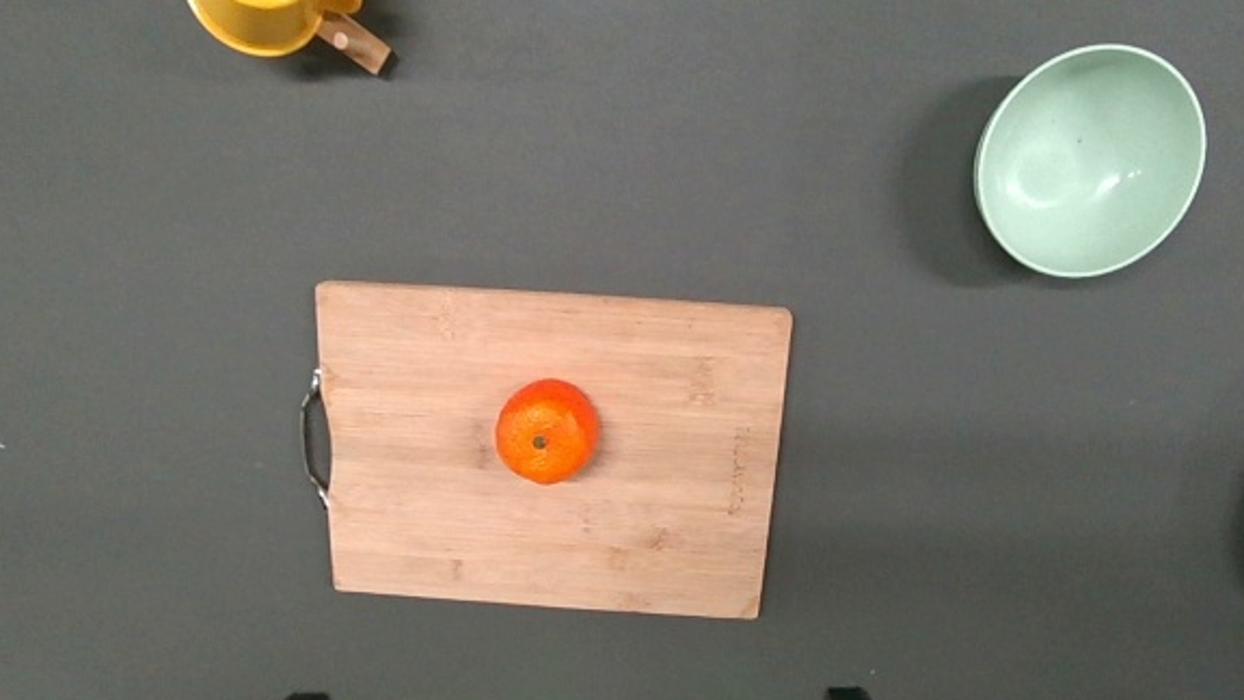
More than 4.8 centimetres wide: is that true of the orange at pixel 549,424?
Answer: yes
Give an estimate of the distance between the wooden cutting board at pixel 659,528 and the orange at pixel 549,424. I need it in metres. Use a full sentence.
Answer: Between the wooden cutting board at pixel 659,528 and the orange at pixel 549,424, the distance is 0.130 metres.
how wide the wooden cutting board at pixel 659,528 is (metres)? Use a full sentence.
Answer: The wooden cutting board at pixel 659,528 is approximately 0.322 metres in width.
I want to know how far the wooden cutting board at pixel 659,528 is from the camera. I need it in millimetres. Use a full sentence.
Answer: The wooden cutting board at pixel 659,528 lies at roughly 620 millimetres from the camera.
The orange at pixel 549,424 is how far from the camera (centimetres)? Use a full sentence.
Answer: Along the camera's viewing axis, the orange at pixel 549,424 is 54.5 centimetres out.
